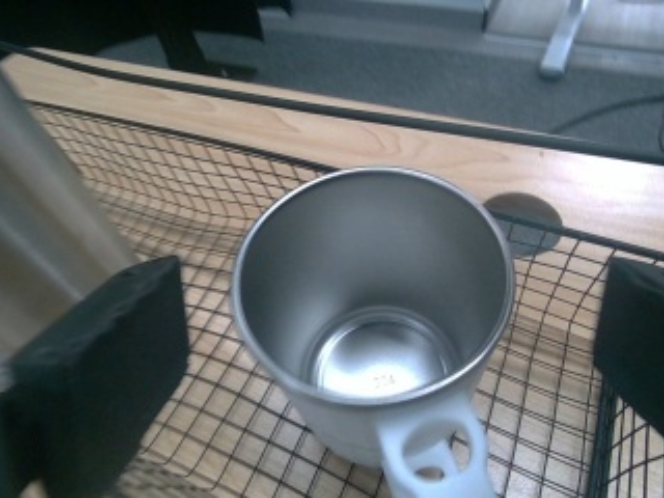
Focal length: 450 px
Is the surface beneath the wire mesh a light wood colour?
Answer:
Yes, it's light wood.
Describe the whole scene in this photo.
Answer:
A mug with a shiny metal interior and a pale handle sits in a black wire mesh basket on a light wood surface. Dark gripper fingers show at the left and right edges, and a grey floor is visible in the background. A pale, blurry object stands at the left side.
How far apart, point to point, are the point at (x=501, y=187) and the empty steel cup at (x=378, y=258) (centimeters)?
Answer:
Approximately 13.6cm.
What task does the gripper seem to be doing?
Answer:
It seems to be picking up a mug from a wire basket or placing it there.
